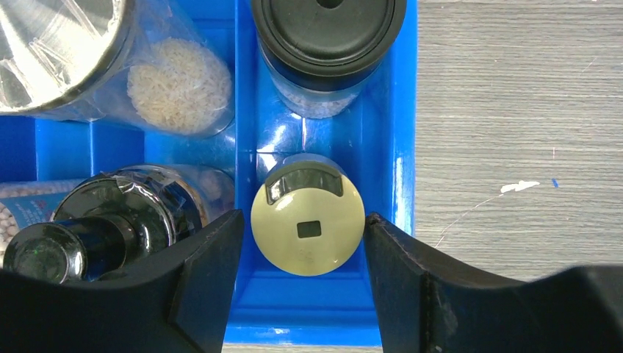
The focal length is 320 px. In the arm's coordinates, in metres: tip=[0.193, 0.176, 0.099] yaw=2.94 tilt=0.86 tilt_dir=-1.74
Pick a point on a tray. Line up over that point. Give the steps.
Tray: at (291, 309)
Going straight down, the gripper lands at: (301, 219)
Gap right in the picture ≈ -0.006 m
Gap up in the picture ≈ -0.053 m
Picture right, in the arm's axes = (cos(yaw), sin(yaw)) = (cos(2.94), sin(2.94)) = (-0.980, 0.200)
Picture up, in the arm's axes = (-sin(yaw), cos(yaw)) = (-0.200, -0.980)
Move = gap right · picture right + gap up · picture up = -0.006 · (-0.980, 0.200) + (-0.053) · (-0.200, -0.980) = (0.016, 0.051) m
New position = tip + move = (0.193, 0.176) + (0.016, 0.051) = (0.209, 0.227) m
Length of the move = √(0.016² + 0.051²) = 0.053 m
Lined up before moving (within 0.02 m)? 0.053 ≥ 0.02, so no
